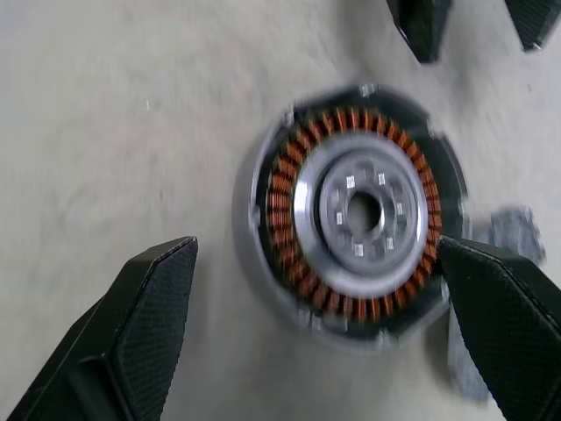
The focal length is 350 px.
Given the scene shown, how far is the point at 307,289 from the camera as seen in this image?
117mm

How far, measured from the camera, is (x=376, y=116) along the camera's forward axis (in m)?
0.138

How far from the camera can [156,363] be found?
70 mm

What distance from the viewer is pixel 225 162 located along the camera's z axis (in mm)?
124

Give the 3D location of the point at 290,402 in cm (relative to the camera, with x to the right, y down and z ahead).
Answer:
(0.5, 6.6, 11.9)

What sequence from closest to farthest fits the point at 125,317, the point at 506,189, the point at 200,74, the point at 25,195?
the point at 125,317 < the point at 25,195 < the point at 200,74 < the point at 506,189

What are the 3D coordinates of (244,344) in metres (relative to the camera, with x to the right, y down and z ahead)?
(-0.010, 0.044, 0.115)

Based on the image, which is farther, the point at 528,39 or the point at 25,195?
the point at 528,39

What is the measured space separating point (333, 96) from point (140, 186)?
0.260 ft

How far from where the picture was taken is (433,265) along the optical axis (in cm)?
13.6

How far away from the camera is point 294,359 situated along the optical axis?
12.2 cm

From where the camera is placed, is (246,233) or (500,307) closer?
(500,307)

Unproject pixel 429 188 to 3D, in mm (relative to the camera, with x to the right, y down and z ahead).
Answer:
(63, -9, 141)

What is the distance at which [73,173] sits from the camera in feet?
0.347

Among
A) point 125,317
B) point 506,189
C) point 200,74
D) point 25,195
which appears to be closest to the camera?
point 125,317

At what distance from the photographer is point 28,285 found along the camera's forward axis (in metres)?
0.097

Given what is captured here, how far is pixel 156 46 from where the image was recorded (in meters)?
0.120

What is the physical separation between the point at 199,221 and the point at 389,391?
10.1 centimetres

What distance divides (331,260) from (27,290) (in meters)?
0.093

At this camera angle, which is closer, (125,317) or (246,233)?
(125,317)

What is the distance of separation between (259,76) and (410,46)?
5.9 cm

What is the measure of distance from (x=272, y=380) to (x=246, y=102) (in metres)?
0.100

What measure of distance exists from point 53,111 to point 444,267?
0.412 feet
